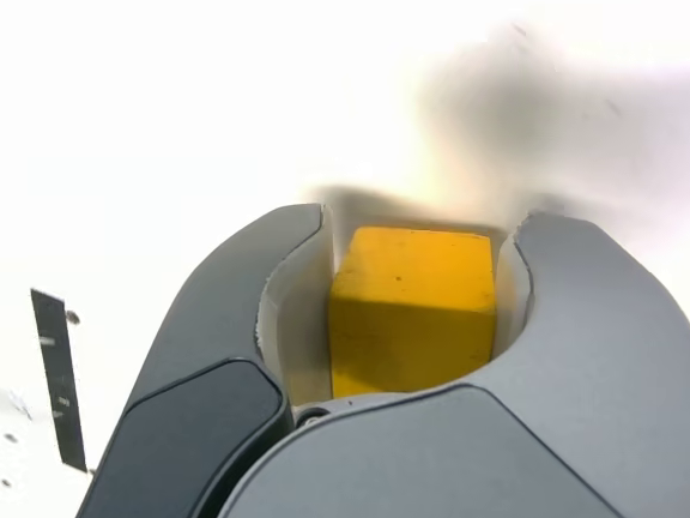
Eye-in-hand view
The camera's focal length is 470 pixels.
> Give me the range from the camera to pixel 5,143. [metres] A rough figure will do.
0.19 metres.
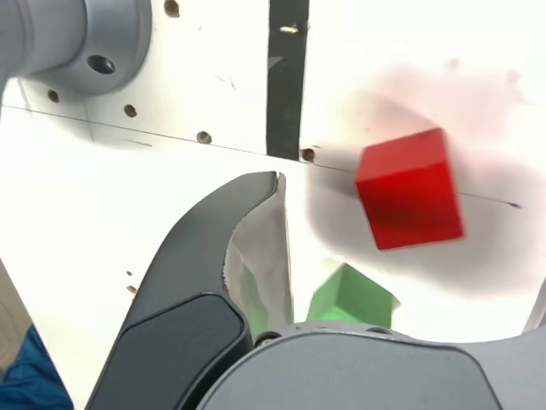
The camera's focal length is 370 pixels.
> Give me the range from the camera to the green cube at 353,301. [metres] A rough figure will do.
0.22 metres.
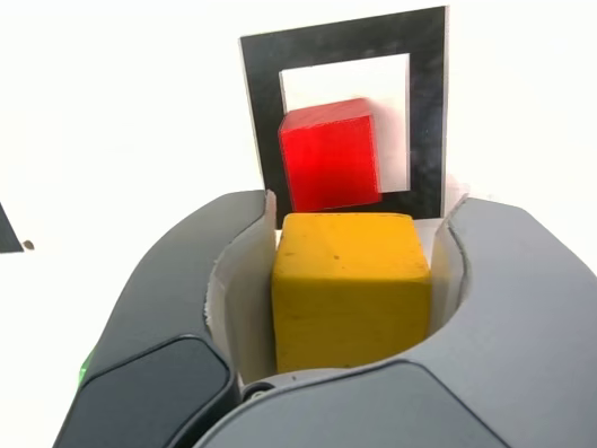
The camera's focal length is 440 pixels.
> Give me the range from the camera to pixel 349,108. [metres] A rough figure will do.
0.21 metres.
